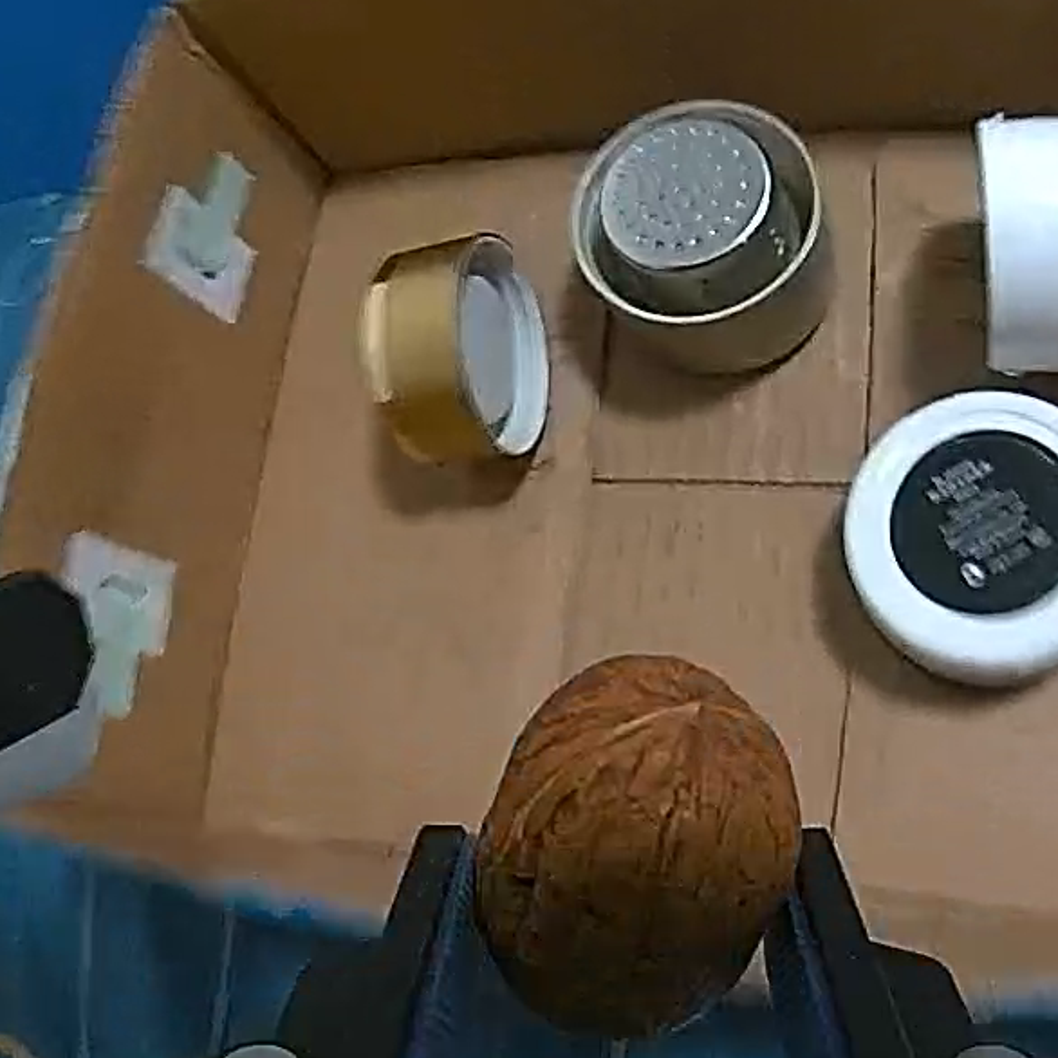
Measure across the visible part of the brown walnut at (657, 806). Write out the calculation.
True size: about 4.3 cm
Endpoints: (558, 1027), (717, 675)
Apparent size = sqrt((717 - 558)^2 + (1027 - 675)^2) = 386 px
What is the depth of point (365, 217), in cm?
36.8
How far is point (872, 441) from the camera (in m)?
0.298
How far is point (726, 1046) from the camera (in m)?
0.273
